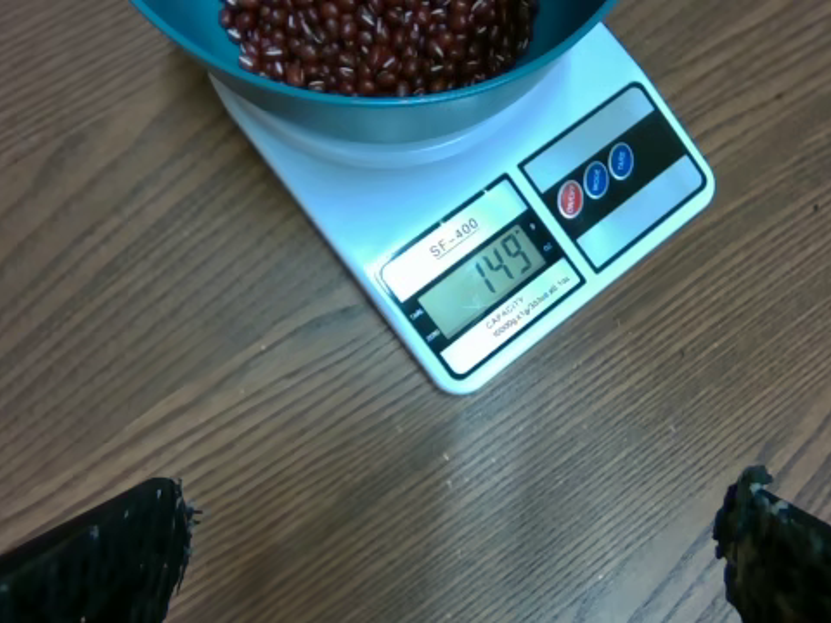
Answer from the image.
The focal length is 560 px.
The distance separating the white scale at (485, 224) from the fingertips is 15.0 cm.
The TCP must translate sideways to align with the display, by 1.6 cm to the right.
